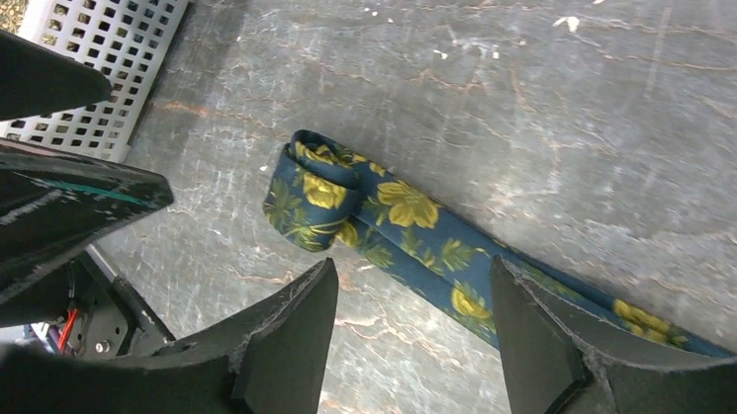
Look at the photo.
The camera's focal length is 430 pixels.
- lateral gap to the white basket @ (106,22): 8 inches to the left
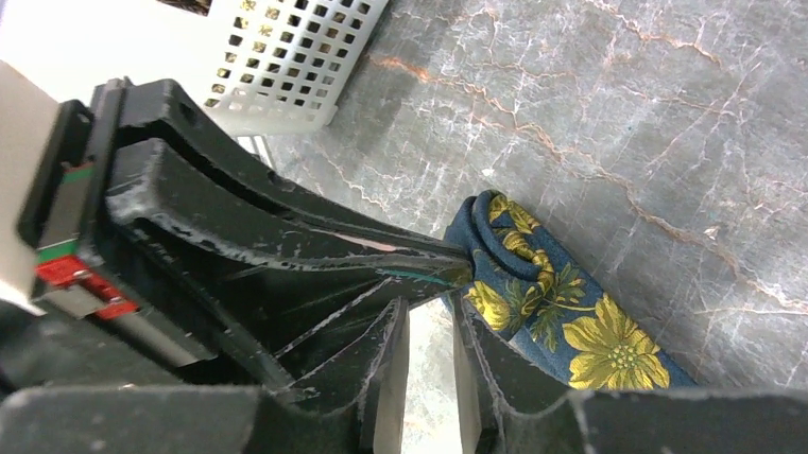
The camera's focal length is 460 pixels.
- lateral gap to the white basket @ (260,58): 4 inches to the left
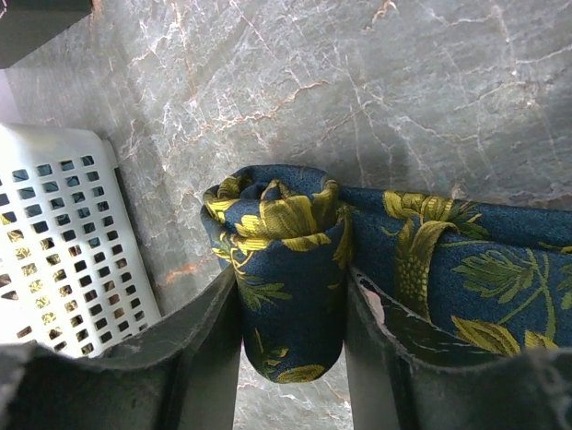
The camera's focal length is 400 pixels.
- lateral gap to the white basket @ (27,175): 6 inches to the left
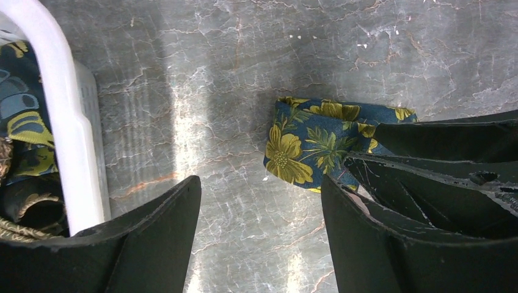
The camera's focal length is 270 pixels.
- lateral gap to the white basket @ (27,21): 4 inches to the left
